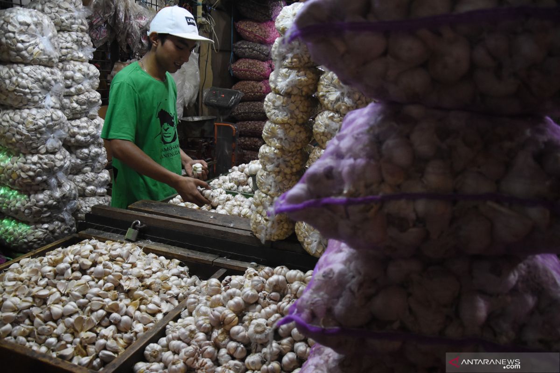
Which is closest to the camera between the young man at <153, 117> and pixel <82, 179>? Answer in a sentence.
Comparing the young man at <153, 117> and pixel <82, 179>, the smaller distance from the camera belongs to the young man at <153, 117>.

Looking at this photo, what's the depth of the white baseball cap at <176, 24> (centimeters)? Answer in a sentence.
Seen from the camera, the white baseball cap at <176, 24> lies at a depth of 223.9 cm.

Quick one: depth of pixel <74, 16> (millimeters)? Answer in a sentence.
The camera is separated from pixel <74, 16> by 2632 mm.

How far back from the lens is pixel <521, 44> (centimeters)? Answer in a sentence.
The depth of pixel <521, 44> is 95.9 cm.

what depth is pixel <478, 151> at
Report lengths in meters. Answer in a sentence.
The camera is separated from pixel <478, 151> by 0.988 m.

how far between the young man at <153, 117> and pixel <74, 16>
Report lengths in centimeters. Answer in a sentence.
From the young man at <153, 117> to pixel <74, 16> it is 76.2 cm.

